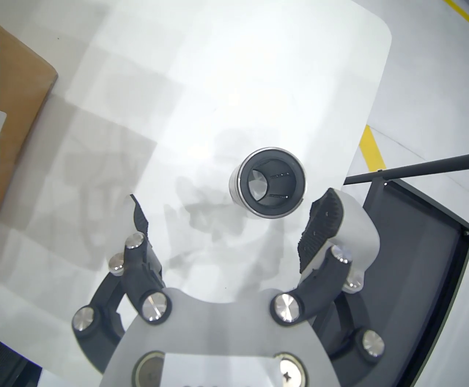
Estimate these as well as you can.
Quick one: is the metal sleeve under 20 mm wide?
No
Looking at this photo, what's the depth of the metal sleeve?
179 mm
